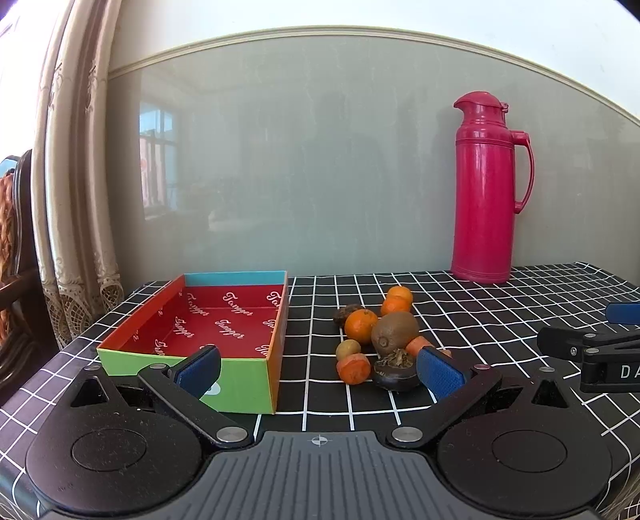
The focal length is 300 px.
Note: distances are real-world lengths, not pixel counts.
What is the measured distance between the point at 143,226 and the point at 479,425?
0.74 metres

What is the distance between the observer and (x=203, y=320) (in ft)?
1.35

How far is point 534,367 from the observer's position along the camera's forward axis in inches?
10.32

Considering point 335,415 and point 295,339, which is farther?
point 295,339

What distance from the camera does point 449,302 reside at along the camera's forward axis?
0.46 meters

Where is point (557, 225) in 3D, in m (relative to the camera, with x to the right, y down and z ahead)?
(0.648, -0.138, 0.614)

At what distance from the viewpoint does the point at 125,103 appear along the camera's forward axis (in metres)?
0.53

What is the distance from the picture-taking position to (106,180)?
20.97 inches

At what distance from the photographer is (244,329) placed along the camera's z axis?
1.261ft

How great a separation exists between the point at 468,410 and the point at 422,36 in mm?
744

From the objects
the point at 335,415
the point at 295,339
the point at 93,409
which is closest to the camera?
the point at 93,409

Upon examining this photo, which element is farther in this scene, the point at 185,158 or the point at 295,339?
the point at 185,158

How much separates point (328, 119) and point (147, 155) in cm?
41.8

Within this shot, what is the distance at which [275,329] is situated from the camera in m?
0.27

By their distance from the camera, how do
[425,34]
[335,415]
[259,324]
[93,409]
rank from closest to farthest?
[93,409] → [335,415] → [259,324] → [425,34]

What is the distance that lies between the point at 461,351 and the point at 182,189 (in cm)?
61.7

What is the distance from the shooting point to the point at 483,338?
33.8 cm

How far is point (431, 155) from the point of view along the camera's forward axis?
0.58m

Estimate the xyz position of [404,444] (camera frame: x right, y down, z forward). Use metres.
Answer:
(0.019, 0.037, 0.057)

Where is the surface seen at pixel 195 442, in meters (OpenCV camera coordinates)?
(-0.027, 0.037, 0.054)

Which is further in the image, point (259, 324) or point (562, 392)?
point (259, 324)

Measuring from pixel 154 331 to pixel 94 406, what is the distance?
1.018ft

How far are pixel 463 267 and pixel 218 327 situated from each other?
1.551 feet
